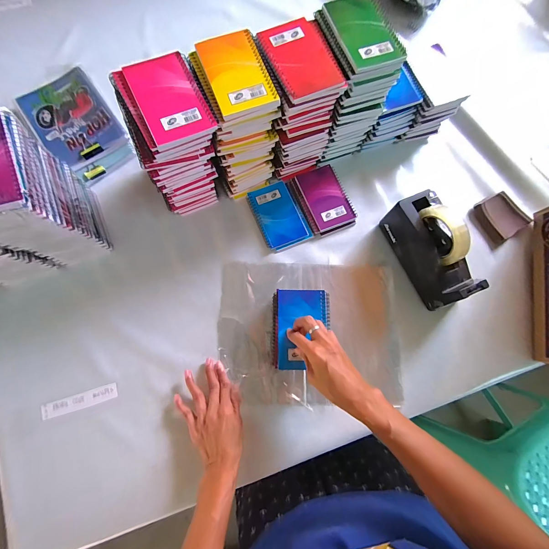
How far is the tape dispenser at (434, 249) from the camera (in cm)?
49.3
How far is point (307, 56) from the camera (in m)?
0.391
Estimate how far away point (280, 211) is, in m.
0.553
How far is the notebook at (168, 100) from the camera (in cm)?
36.5
